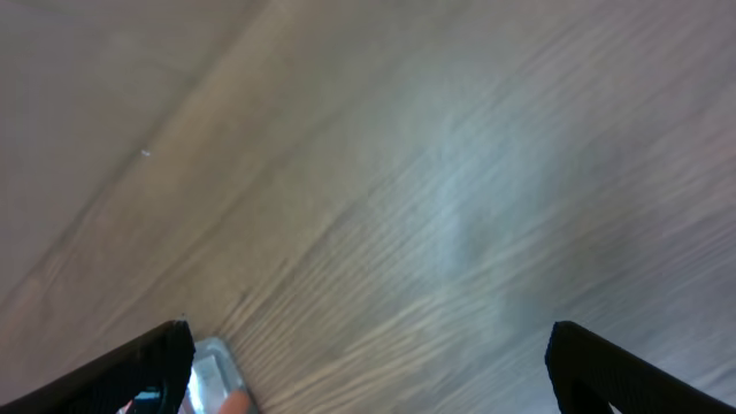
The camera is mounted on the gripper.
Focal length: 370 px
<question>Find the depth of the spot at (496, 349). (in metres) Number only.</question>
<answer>0.34</answer>
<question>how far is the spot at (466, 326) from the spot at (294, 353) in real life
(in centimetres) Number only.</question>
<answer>19</answer>
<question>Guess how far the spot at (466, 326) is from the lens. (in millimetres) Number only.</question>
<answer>352</answer>
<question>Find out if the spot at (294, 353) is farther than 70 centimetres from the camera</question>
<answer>no</answer>
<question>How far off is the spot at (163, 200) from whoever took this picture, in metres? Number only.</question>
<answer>0.49</answer>
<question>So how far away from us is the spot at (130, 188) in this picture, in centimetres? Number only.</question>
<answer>52</answer>
